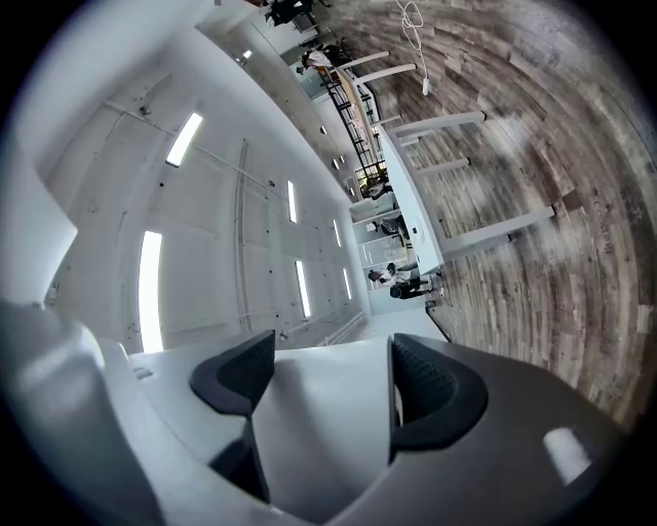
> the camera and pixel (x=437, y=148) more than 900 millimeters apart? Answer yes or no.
yes
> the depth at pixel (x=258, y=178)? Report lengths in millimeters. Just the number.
3260
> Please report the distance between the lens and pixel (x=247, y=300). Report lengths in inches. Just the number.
90
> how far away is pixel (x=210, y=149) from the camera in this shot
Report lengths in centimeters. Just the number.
210
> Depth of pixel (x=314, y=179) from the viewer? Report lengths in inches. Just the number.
190
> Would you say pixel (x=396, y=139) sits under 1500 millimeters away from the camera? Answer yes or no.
yes
